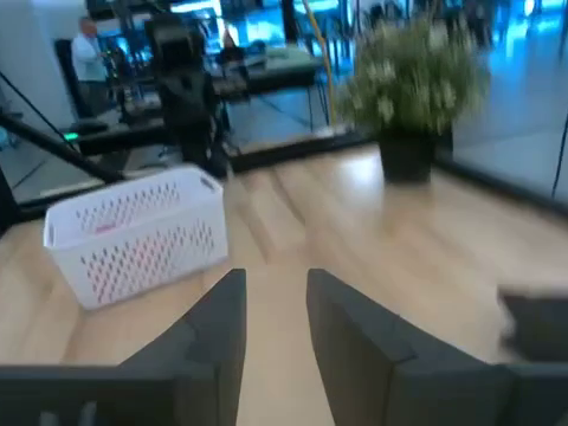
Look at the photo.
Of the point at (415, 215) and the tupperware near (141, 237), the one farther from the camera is the point at (415, 215).
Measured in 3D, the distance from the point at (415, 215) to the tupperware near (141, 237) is 33.1 centimeters.
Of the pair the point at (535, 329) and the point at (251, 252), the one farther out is the point at (251, 252).
